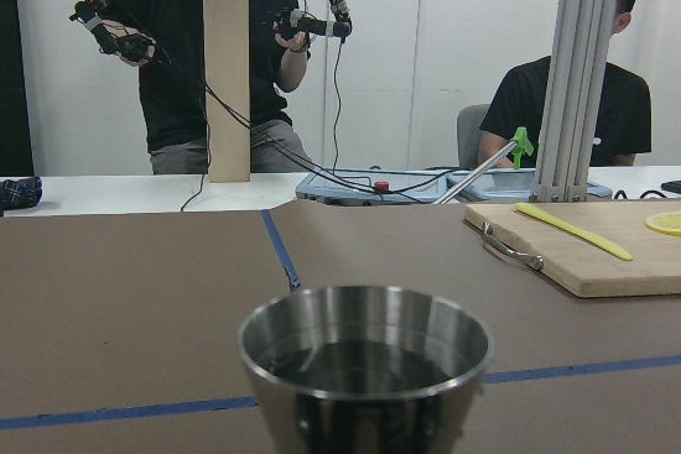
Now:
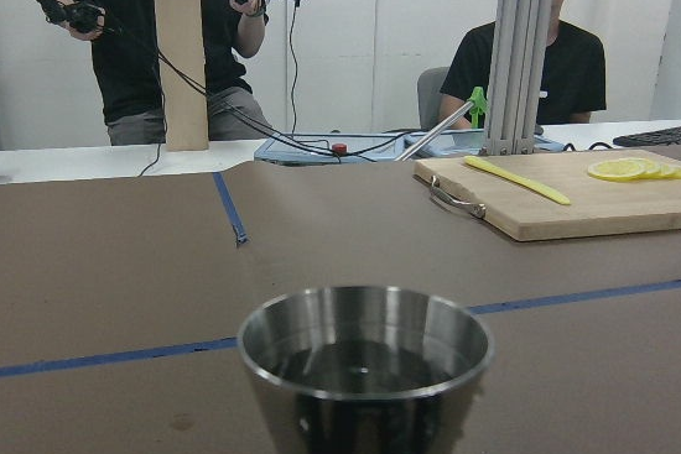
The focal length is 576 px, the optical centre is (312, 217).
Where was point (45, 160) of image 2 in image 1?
[91, 187]
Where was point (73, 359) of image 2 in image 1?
[135, 407]
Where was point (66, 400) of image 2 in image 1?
[129, 452]
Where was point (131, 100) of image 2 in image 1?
[175, 130]
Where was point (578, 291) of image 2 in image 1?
[648, 356]
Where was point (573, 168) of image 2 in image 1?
[631, 220]
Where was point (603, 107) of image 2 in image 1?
[648, 149]
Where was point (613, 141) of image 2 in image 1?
[662, 187]
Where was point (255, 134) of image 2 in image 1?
[295, 167]
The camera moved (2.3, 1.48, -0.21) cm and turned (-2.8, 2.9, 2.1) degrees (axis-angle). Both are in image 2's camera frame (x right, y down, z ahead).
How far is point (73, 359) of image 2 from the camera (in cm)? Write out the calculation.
In image 1: (135, 407)
Lens distortion: small
Without the rotation = (135, 407) rotated by (2.8, -2.9, -2.1) degrees = (112, 386)
Parallax in x = 112 - 73 = 39 px
Pixels from centre = 112 - 312 = -200 px
Depth = (focal length × move right - pixels from centre × move ahead) / parallax = (576 × 2.3 - (-200) × (-0.21)) / 39 = (1324.8 - 42) / 39 = 1282.8 / 39 = 32.9 cm
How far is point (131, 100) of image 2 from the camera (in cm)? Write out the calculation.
In image 1: (175, 130)
Lens distortion: small
Without the rotation = (175, 130) rotated by (2.8, -2.9, -2.1) degrees = (139, 105)
Parallax in x = 139 - 131 = 8 px, too small to triangulate
Depth ≈ 157.6 cm
